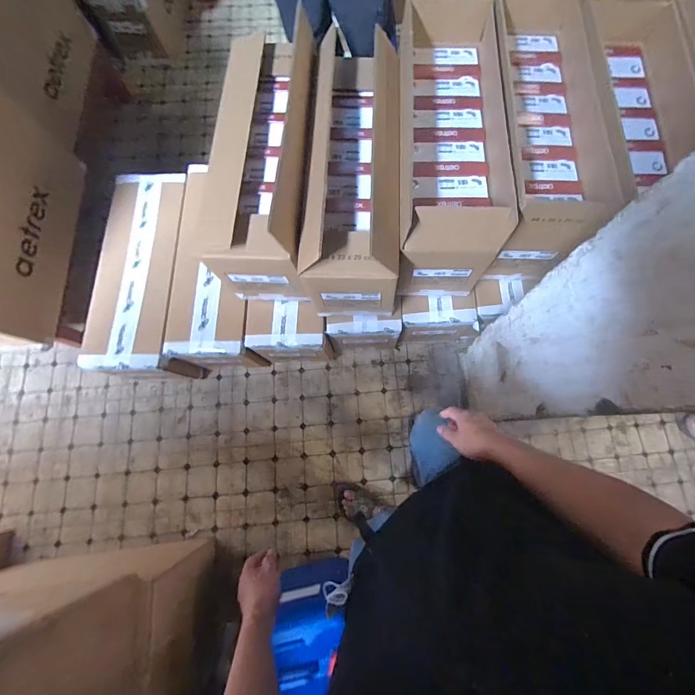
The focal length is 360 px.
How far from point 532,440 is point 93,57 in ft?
7.64

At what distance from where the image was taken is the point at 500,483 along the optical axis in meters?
0.47

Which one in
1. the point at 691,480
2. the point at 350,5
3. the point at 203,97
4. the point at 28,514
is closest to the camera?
the point at 350,5

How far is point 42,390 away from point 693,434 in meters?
2.37

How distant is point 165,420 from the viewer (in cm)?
138.3

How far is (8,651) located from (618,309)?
1.09 m

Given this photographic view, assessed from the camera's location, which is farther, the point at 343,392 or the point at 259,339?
the point at 343,392

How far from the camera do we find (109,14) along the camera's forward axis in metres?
1.47

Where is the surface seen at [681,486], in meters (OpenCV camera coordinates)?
(1.165, 0.481, 1.202)

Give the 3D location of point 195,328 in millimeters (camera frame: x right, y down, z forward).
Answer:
(-449, -62, 1115)

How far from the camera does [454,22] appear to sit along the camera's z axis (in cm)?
94.5

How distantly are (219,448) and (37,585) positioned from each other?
0.58 meters

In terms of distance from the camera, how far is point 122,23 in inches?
59.56

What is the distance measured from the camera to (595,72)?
788 millimetres

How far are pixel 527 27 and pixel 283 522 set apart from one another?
1.76 m

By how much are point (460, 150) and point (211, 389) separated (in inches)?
45.05

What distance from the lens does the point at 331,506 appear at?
50.35 inches

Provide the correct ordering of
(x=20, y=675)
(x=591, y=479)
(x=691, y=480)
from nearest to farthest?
1. (x=591, y=479)
2. (x=20, y=675)
3. (x=691, y=480)

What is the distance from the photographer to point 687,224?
0.35 meters

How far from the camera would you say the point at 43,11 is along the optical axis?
1256mm

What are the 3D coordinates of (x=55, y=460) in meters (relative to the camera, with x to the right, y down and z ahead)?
(-1.027, 0.393, 1.394)

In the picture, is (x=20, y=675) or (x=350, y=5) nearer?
(x=20, y=675)

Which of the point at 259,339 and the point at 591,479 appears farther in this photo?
the point at 259,339
